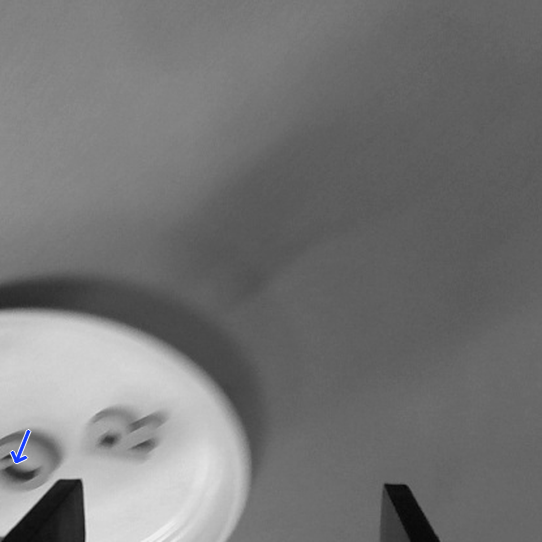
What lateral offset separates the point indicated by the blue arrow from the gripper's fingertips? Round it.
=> Maybe 12cm left.
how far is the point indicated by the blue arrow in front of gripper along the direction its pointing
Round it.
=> About 9cm along the axis.
